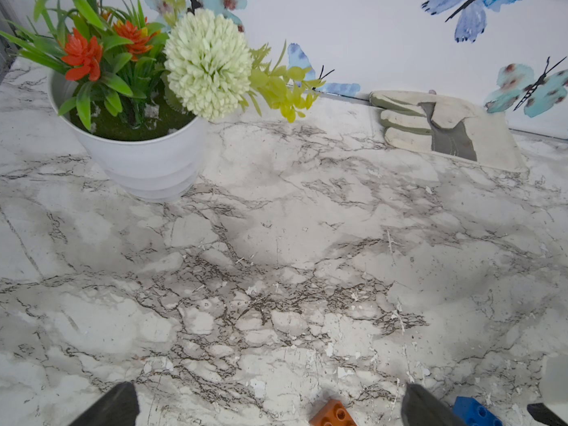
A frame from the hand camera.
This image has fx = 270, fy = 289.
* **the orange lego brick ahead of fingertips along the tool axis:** 8 cm
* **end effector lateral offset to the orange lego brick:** right: 6 cm
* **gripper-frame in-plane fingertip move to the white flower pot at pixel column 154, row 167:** left: 10 cm / up: 3 cm
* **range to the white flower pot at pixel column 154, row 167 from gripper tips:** 21 cm
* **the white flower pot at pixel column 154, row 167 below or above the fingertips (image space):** above
